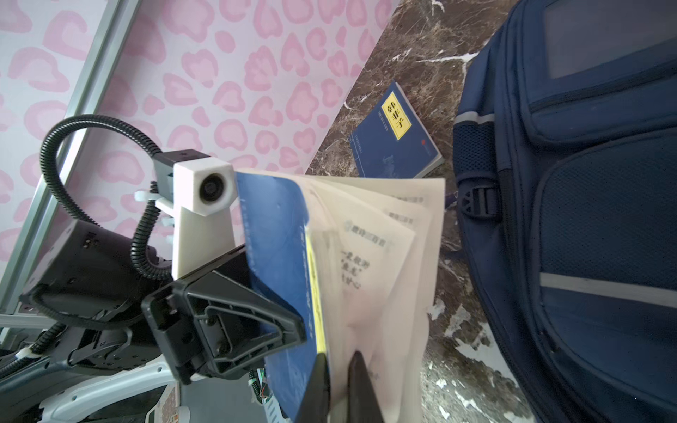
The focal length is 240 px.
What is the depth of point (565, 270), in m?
0.167
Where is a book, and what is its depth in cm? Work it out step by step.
Position in the image: (393, 147)
Opposite edges: (355, 160), (420, 121)
Apparent size = √((420 - 355)² + (160 - 121)²) = 76 px
Actual size ≈ 13.3 cm
Depth = focal length · actual size / apparent size = 240 · 13.3 / 76 = 42.0 cm
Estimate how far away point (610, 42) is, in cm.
19.1
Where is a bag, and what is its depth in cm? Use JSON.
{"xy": [565, 127], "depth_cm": 19.4}
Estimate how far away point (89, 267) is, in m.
0.169
